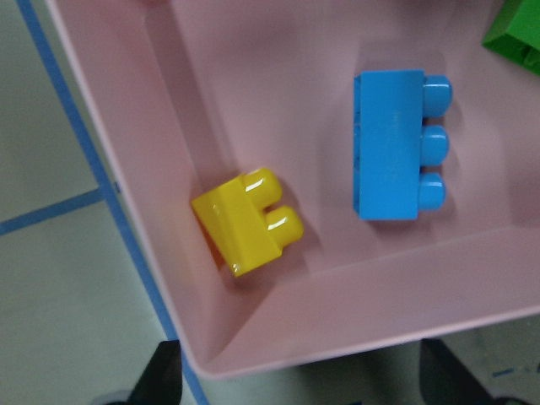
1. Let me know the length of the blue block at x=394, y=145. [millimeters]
Maybe 93 millimeters.
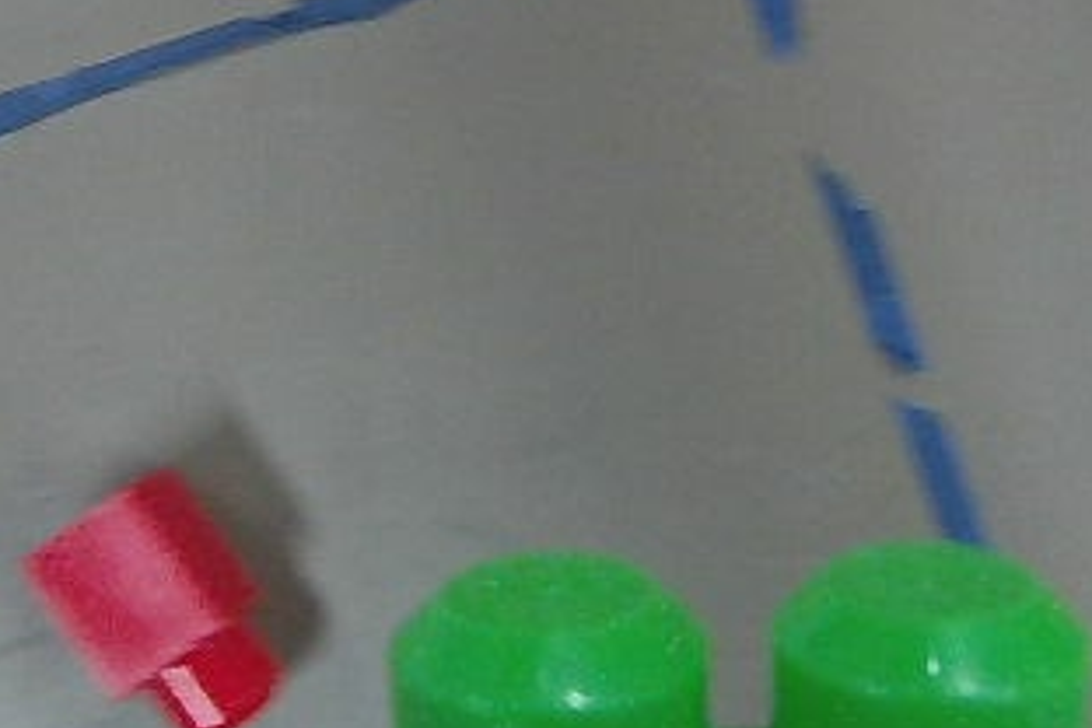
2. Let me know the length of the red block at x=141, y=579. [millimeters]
Maybe 56 millimeters.
